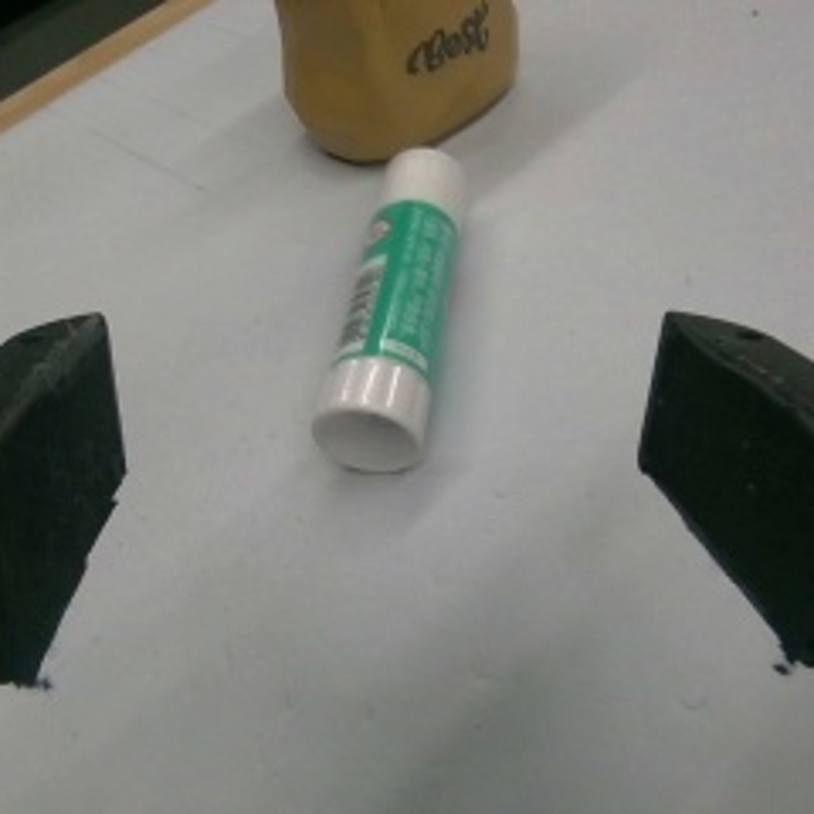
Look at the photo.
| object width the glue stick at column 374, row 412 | 2.2 cm |
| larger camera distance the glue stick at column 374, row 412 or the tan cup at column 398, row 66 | The tan cup |
